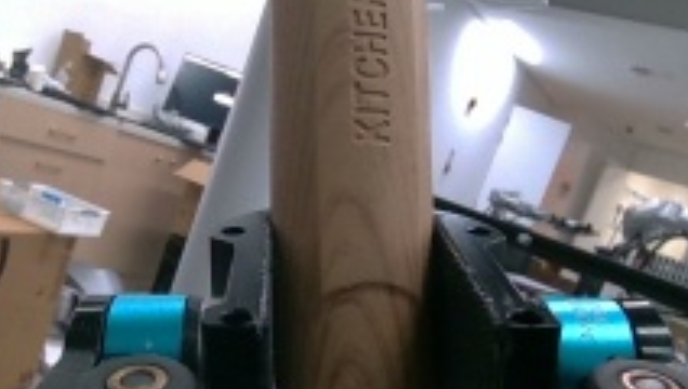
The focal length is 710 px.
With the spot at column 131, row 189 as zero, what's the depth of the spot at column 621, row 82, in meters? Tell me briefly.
Around 2.32 metres deeper.
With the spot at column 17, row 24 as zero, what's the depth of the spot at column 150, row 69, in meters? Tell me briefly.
Around 0.64 metres deeper.
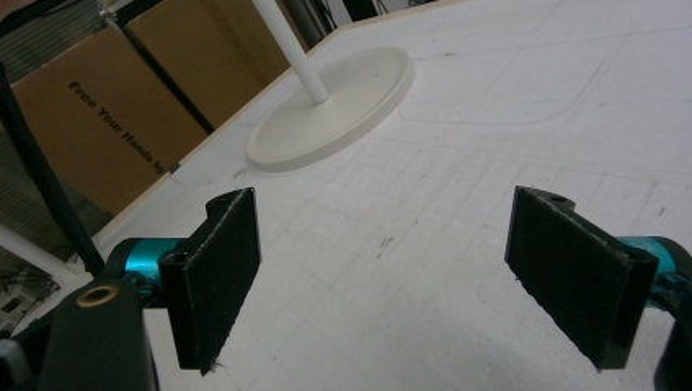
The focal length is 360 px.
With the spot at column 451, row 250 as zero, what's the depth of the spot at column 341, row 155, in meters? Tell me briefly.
Around 0.13 metres deeper.
